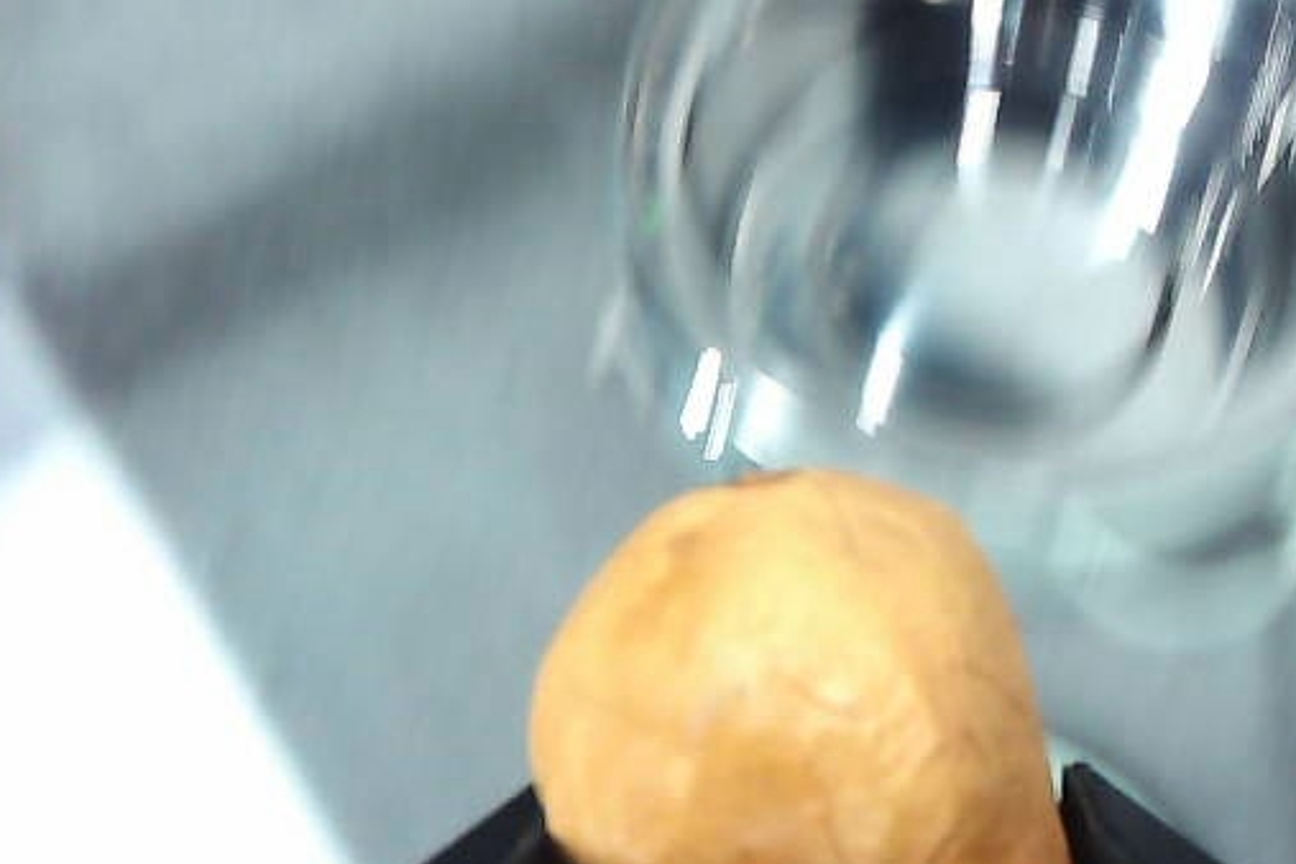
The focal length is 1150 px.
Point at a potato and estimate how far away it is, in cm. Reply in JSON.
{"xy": [811, 814], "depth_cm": 9.5}
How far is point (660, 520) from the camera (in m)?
0.112
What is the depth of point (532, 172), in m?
0.492
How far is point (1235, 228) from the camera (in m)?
0.383
